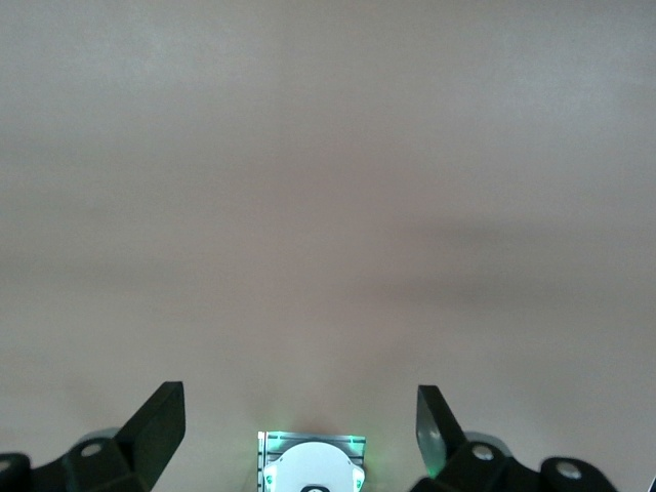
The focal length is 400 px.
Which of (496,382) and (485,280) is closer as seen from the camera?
(485,280)

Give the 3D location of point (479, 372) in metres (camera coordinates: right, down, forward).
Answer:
(0.257, 0.216, 0.683)

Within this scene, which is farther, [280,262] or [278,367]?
[278,367]

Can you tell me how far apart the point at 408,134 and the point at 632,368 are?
22.50 inches

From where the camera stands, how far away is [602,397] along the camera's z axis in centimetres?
70.2

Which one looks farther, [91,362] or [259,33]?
[91,362]

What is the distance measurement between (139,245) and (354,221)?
329 mm

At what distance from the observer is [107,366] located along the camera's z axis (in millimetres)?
669

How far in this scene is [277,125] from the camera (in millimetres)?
555

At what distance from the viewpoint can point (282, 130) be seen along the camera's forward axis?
557 millimetres

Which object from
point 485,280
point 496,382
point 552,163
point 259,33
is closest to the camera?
point 259,33

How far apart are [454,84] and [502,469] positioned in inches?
21.14

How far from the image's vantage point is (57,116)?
0.544 metres

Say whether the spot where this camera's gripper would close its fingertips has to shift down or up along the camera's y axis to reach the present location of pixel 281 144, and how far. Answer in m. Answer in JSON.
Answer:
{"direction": "up", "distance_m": 0.207}

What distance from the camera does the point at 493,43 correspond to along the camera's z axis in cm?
52.3

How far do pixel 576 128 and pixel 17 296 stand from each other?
88.9cm

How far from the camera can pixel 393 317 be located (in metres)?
0.647

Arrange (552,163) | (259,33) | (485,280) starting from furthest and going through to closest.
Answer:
(485,280), (552,163), (259,33)

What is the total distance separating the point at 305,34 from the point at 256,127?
13.8cm

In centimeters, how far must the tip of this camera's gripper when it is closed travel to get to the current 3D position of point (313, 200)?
44.2

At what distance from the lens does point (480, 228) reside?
603 mm

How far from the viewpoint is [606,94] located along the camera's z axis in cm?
54.6

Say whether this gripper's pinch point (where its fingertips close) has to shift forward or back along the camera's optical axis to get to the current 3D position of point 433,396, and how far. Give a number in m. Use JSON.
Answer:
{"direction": "back", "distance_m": 0.029}

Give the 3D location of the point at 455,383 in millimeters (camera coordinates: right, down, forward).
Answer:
(218, 238, 689)

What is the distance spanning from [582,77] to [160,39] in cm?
57.2

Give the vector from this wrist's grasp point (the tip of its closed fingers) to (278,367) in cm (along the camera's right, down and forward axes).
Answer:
(-7.8, 14.4, 51.1)

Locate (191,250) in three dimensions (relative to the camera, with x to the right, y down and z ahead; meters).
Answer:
(-0.214, 0.005, 0.607)
